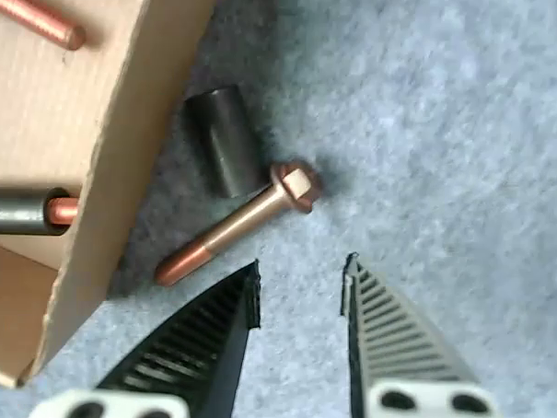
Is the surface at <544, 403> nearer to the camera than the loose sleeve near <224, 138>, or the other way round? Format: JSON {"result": "loose sleeve near <224, 138>"}
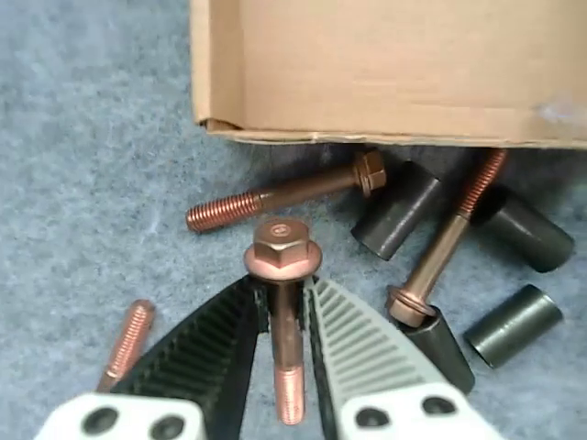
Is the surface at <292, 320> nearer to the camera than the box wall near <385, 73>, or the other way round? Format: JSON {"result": "surface at <292, 320>"}
